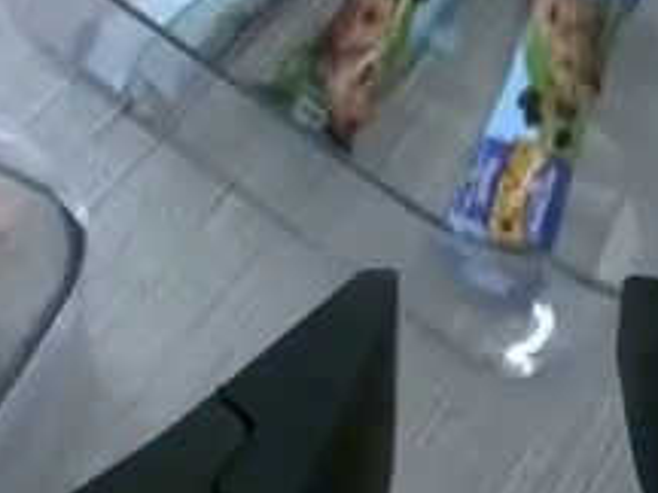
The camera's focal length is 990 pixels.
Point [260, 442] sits 0.070 m from the camera.
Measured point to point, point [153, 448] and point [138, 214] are 0.252 m apart.
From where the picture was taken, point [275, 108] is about 0.313 m away.
